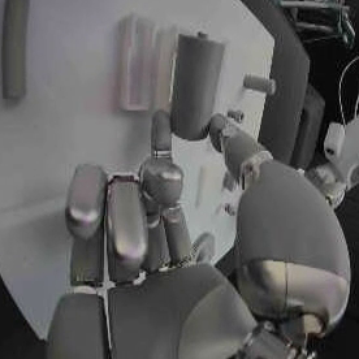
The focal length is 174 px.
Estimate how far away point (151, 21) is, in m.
0.110
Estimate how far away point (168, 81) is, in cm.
14.8
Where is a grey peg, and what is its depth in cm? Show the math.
Pixel: (196, 85)
Opposite edges: (173, 83), (216, 90)
Apparent span = √((216 − 173)² + (90 − 83)²) = 44 px
Real span ≈ 2.9 cm
Depth = focal length × real span ÷ apparent span = 174 × 2.9 ÷ 44 = 11.5 cm
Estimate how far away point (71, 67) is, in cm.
9.0
